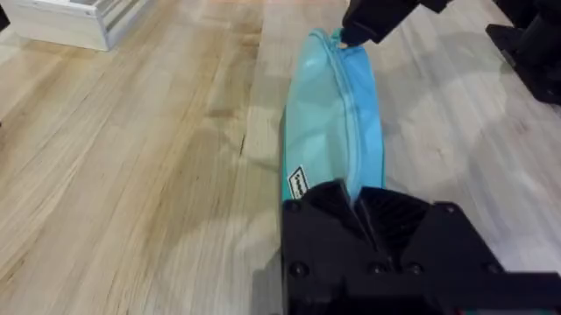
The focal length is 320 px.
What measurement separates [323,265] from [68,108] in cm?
32.9

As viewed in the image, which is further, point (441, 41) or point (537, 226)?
point (441, 41)

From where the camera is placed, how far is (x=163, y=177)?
28.5cm

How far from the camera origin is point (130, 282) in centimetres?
22.6

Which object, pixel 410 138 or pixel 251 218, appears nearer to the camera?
pixel 251 218

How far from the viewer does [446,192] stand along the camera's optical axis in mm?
309

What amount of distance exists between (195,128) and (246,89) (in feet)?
0.278

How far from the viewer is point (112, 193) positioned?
269 millimetres

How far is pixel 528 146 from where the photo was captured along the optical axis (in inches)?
14.41

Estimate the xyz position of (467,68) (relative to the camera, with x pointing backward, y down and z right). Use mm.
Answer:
(-460, -133, 273)

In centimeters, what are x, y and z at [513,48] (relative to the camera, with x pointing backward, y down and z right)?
(-49.8, -17.6, 36.7)

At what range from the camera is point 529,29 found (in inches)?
18.67

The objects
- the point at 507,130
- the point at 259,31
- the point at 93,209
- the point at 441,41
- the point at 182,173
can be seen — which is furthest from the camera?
the point at 441,41

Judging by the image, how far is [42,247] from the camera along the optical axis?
0.773 feet

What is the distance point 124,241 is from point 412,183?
0.260m

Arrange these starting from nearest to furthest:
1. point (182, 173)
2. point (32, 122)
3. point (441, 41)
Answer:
point (182, 173) < point (32, 122) < point (441, 41)

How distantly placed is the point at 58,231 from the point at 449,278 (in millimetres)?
266

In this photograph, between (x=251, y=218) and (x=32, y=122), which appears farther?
(x=32, y=122)

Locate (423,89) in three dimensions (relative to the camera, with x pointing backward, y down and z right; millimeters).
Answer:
(-414, -93, 189)

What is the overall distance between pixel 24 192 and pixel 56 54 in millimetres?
200

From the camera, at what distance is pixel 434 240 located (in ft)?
0.370

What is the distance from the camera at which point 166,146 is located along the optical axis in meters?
0.308

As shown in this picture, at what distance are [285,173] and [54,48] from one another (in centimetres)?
33.6
